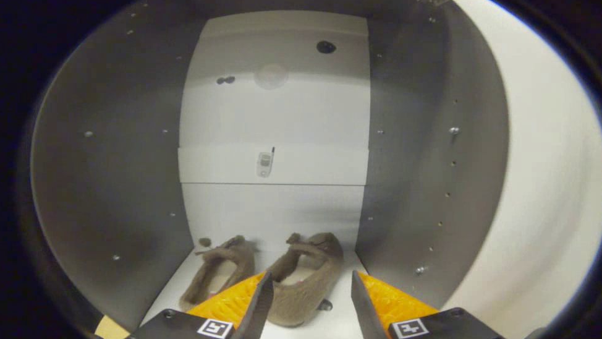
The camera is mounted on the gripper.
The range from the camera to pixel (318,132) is 360 millimeters.
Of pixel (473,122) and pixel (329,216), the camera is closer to pixel (473,122).
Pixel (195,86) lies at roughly 338 millimeters from the camera.
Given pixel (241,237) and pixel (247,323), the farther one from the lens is pixel (241,237).
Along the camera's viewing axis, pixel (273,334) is 158 millimeters out.
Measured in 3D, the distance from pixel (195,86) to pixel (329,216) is 403 millimeters.
